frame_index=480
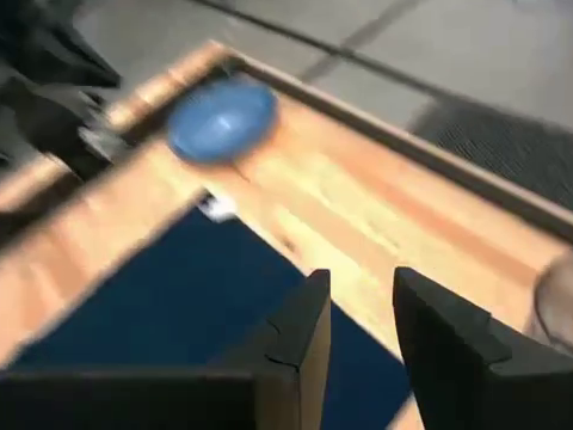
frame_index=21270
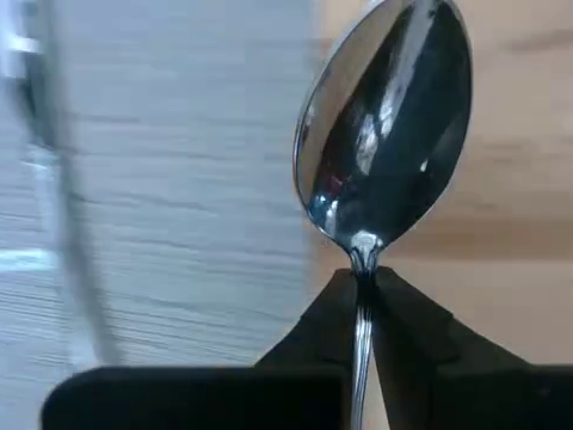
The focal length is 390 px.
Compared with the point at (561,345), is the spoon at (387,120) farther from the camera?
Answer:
No
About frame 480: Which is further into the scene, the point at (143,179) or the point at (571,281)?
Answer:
The point at (143,179)
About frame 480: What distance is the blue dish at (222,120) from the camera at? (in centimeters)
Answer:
74.8 centimeters
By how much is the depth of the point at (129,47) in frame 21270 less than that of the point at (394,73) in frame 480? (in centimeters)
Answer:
165.7 centimeters
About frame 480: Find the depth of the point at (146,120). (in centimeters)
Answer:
80.9 centimeters
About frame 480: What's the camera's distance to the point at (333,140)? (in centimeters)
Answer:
65.1 centimeters
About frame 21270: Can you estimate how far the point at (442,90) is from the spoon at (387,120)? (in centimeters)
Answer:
1.6 centimeters
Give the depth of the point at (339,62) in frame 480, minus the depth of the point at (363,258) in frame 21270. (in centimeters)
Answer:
186.1 centimeters
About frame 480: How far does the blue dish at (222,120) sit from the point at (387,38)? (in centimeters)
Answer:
159.0 centimeters
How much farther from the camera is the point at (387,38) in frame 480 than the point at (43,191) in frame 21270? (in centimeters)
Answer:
181.8 centimeters
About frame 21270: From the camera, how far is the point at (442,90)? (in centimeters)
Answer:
9.2 centimeters
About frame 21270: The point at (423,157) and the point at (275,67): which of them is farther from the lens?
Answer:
The point at (275,67)
